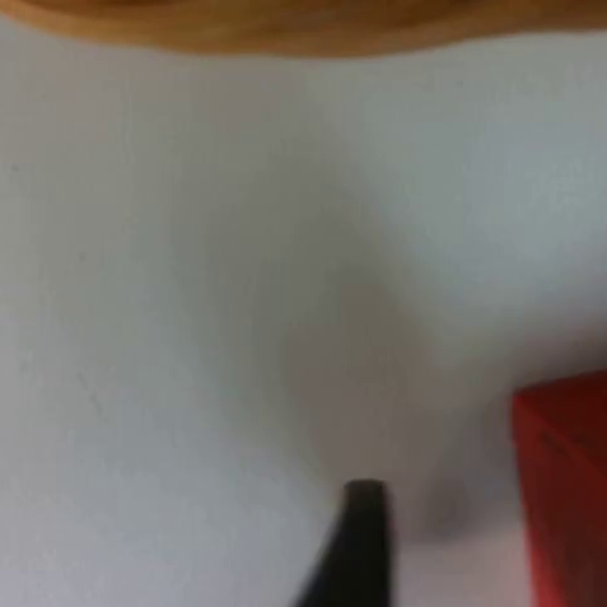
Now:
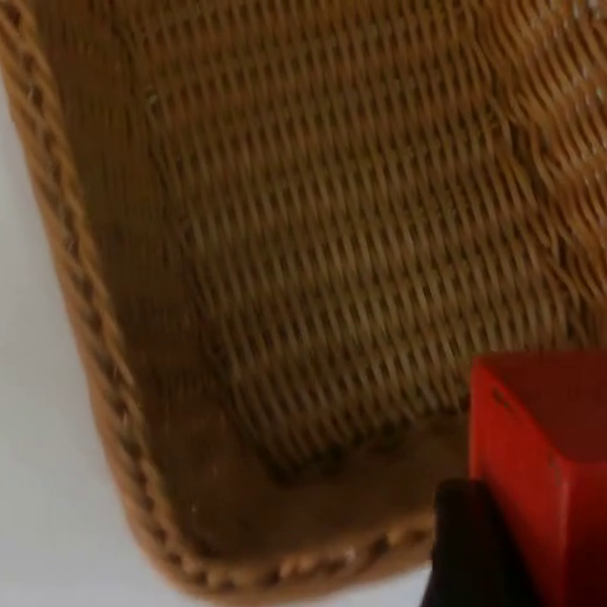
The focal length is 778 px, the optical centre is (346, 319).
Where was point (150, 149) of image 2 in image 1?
out of view
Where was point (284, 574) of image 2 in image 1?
out of view
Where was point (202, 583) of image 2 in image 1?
out of view
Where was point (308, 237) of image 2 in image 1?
out of view
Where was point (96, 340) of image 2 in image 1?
out of view
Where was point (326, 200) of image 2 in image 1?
out of view
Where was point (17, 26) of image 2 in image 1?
out of view
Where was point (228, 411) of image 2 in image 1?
out of view
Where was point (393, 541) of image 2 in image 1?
out of view
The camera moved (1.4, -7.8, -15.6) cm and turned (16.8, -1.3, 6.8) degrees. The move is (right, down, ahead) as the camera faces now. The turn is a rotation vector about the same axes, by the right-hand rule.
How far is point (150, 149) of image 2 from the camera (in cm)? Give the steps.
In image 1: out of view, so can't triangulate
Depth by eye: about 28.6 cm
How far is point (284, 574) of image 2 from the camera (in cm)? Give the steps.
In image 1: out of view, so can't triangulate
Depth by eye: about 21.4 cm
